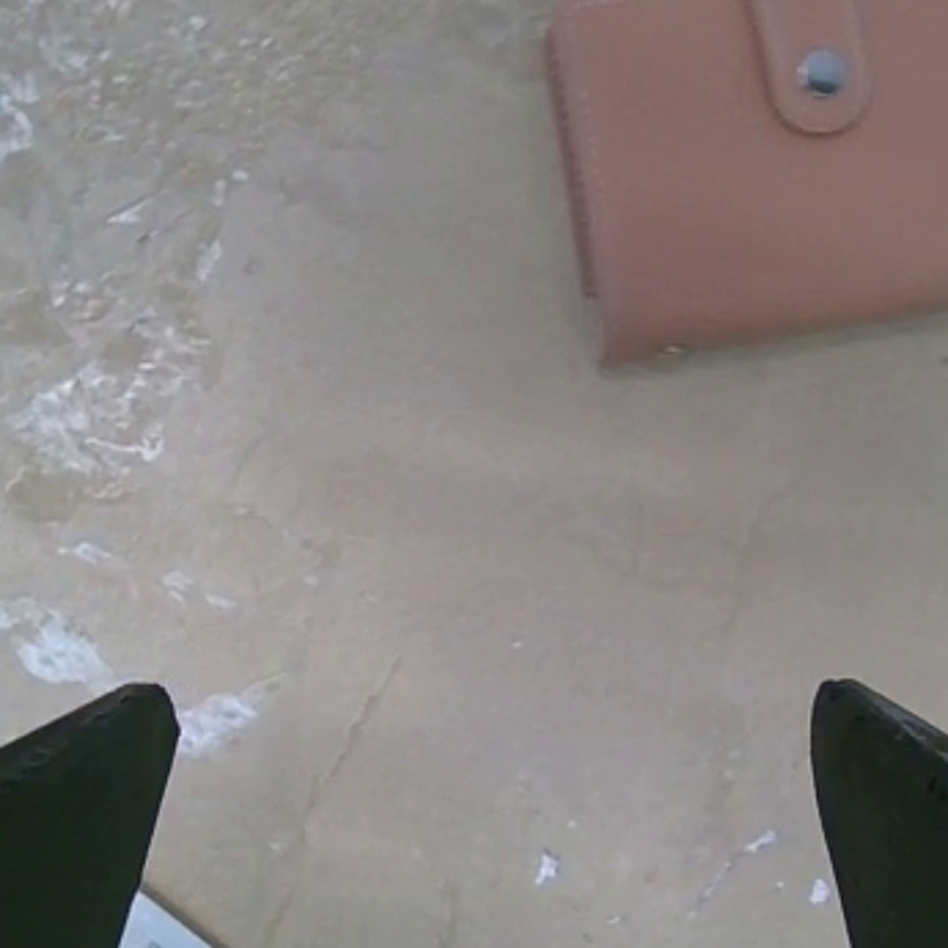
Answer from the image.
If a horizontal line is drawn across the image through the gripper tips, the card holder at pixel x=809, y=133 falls above it.
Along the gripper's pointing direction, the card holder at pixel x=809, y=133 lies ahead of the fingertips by 13cm.
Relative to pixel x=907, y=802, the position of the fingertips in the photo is higher.
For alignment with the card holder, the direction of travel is right.
